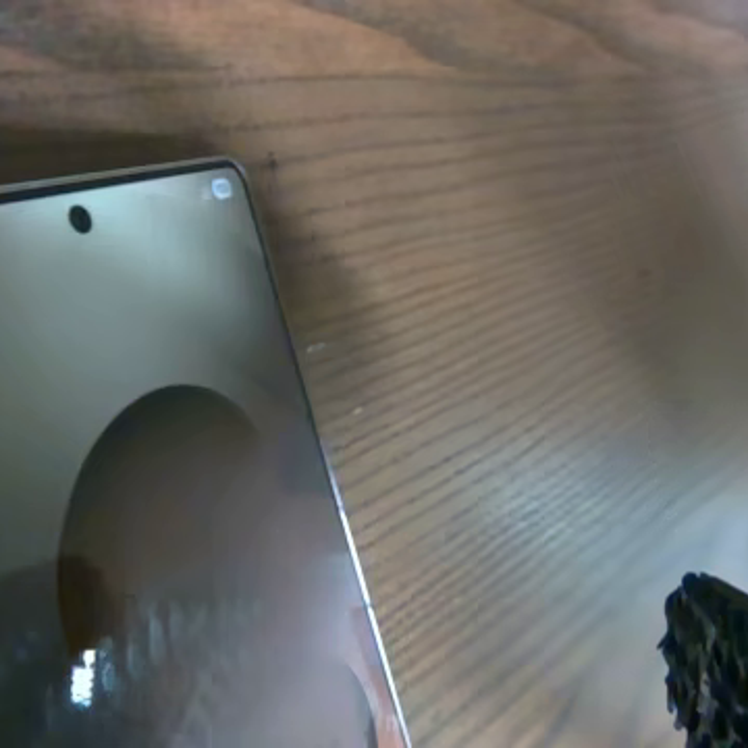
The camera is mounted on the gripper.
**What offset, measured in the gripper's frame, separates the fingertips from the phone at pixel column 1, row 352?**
Left 1.7 inches, up 1.5 inches, forward 0.3 inches

